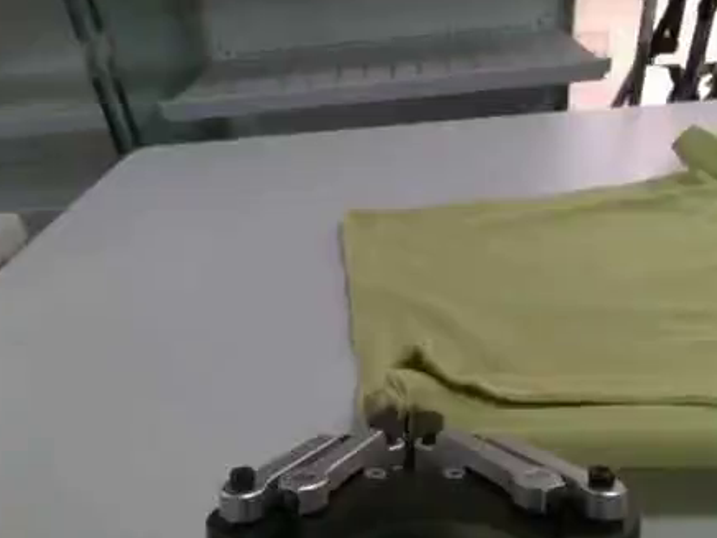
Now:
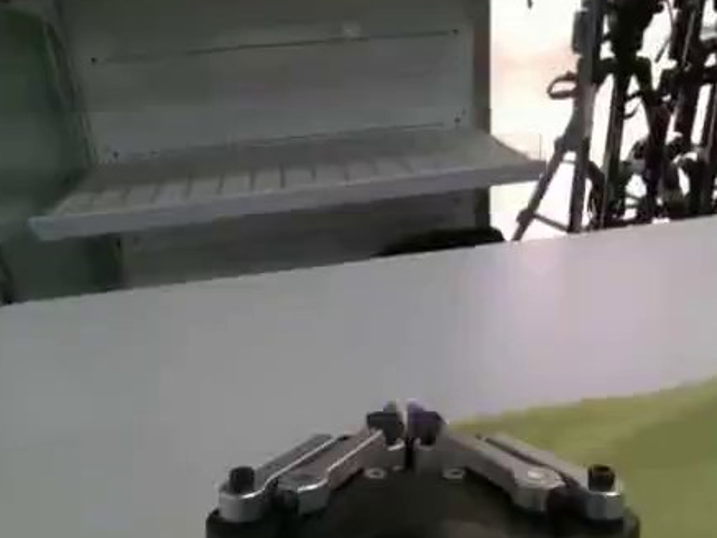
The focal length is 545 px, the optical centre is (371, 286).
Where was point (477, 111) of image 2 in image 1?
[561, 14]
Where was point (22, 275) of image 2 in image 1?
hidden
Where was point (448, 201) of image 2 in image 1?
[527, 104]
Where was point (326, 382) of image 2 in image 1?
[347, 193]
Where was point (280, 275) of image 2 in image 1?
[335, 134]
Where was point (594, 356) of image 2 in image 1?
[542, 185]
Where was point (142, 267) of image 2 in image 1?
hidden
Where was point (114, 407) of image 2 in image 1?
[211, 201]
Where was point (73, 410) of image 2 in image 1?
[187, 201]
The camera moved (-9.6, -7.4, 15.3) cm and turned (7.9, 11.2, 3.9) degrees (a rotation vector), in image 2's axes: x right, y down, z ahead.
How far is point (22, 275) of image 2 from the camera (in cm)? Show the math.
Match in image 1: hidden, so can't triangulate
Depth ≈ 86.0 cm
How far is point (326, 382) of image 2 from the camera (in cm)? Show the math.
Match in image 1: (347, 193)
Lens distortion: small
Corrected for the turn = (347, 193) rotated by (-7.9, -11.2, -3.9) degrees = (235, 273)
Disparity in y = 273 - 382 = -109 px
Pixels from centre = 273 - 286 = -13 px
Depth = (focal length × move down - pixels from centre × move ahead) / disparity = (545 × (-7.4) - (-13) × 15.3) / (-109) = (-4033 - (-198.9)) / (-109) = -3834.1 / (-109) = 35.2 cm
